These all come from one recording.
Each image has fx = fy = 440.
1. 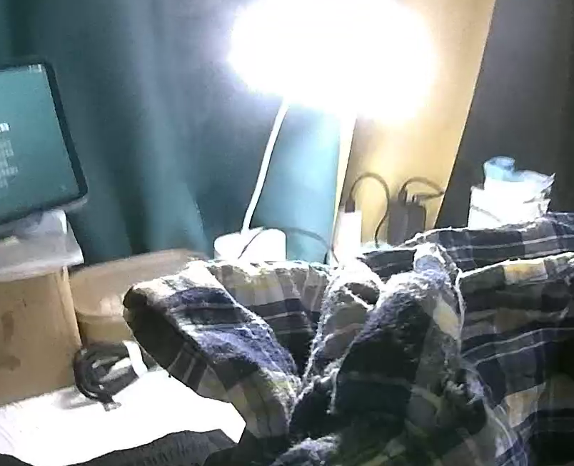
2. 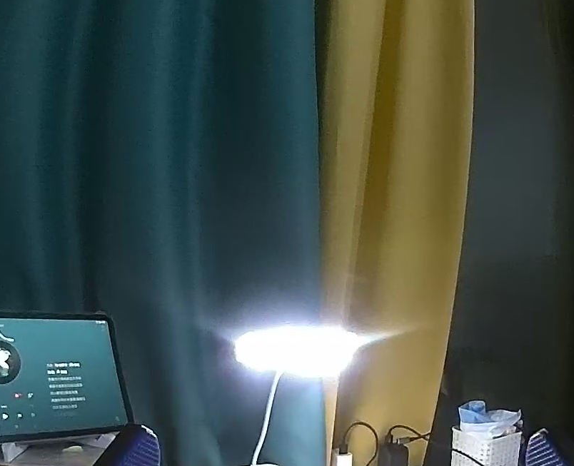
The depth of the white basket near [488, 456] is 58.1cm.
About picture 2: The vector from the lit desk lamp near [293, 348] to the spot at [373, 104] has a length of 36.7cm.
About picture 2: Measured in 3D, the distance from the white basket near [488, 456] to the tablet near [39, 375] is 68.5cm.
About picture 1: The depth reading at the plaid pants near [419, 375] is 7.1cm.
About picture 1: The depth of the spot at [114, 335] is 35.8cm.
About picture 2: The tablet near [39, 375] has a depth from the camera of 47.8cm.
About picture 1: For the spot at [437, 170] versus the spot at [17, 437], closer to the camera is the spot at [17, 437].
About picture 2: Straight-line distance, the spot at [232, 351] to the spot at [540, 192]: 71.9cm.
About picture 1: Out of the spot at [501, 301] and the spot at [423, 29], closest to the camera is the spot at [501, 301].
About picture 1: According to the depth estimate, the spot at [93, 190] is 43.1cm from the camera.
